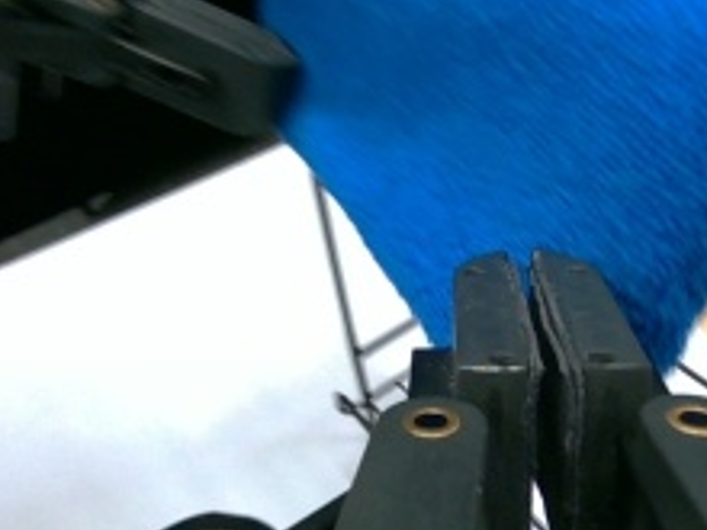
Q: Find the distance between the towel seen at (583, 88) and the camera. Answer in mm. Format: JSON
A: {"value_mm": 132}
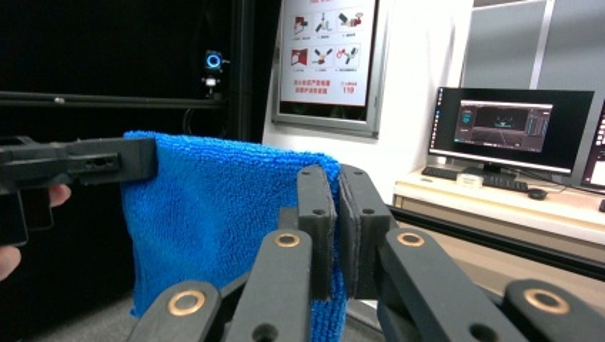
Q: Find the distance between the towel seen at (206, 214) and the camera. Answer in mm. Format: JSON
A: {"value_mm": 169}
